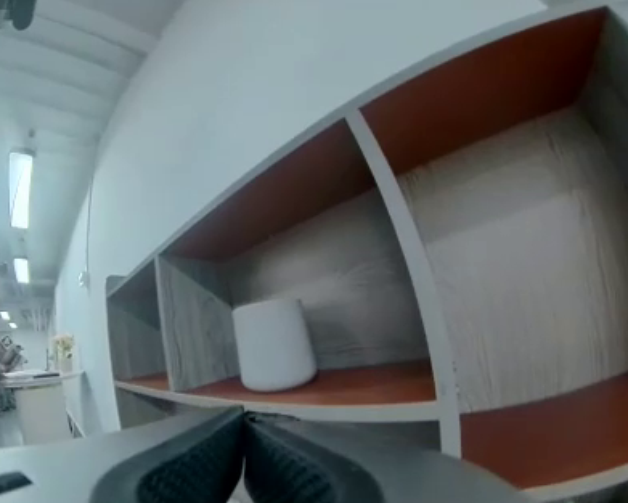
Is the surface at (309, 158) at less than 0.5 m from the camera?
Yes
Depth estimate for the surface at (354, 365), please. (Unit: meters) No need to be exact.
Around 0.29 m.
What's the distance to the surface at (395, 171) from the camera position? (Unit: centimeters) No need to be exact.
Maybe 28 cm.
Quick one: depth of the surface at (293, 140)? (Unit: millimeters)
It's about 214 mm away.
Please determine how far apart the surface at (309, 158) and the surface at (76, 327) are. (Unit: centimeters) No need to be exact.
It's about 215 cm.
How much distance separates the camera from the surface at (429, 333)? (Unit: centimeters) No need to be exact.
I'd estimate 14 cm.
